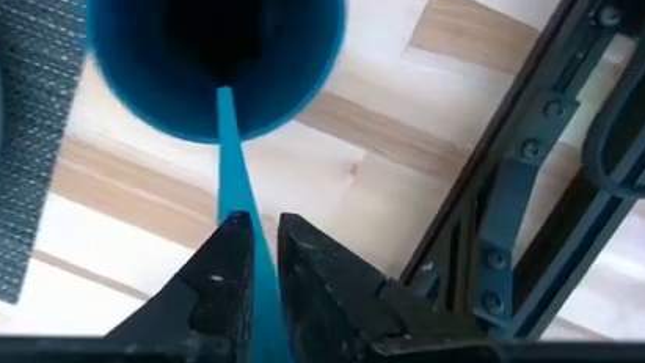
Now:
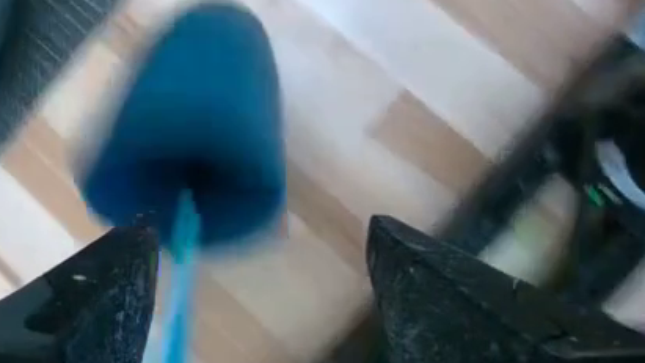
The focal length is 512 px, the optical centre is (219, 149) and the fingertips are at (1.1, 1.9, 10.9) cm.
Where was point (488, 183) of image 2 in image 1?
[546, 60]
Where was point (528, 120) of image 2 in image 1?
out of view
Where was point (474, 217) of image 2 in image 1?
[536, 98]
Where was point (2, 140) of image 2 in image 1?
[49, 173]
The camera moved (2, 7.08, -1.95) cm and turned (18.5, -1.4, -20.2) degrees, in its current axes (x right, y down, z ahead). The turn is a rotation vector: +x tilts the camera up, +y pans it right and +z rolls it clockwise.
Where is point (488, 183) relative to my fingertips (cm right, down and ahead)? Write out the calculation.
Same point in image 1: (546, 60)
Lens distortion: small
Without the rotation = (546, 60) rotated by (-18.5, 1.4, 20.2) degrees = (556, 351)
Parallax in y = 351 - 183 = 168 px
Pixels from centre = 351 - 149 = 202 px
Depth = (focal length * move down - pixels from centre * move ahead) / parallax = (512 * 7.08 - 202 * (-1.95)) / 168 = (3624.96 - (-393.9)) / 168 = 4018.86 / 168 = 23.9 cm
Right of the camera = (x - centre x) * depth / focal length = (488 - 219) * 23.9 / 512 = 12.6 cm
Down from the camera = (y - centre y) * depth / focal length = (183 - 149) * 23.9 / 512 = 1.6 cm
From the fingertips = (right, down, depth) - fingertips = (12.6, 1.6, 23.9) - (1.1, 1.9, 10.9) = (11.5, -0.3, 13.0) cm
Between the fingers? no
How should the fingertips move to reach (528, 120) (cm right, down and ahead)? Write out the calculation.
Same point in image 1: out of view, so can't triangulate
Depth ~ 25.1 cm
Right of the camera ~ 15.3 cm
Down from the camera ~ -1.4 cm
From the fingertips = (right, down, depth) - fingertips = (15.3, -1.4, 25.1) - (1.1, 1.9, 10.9) = (14.2, -3.3, 14.2) cm
Between the fingers? no
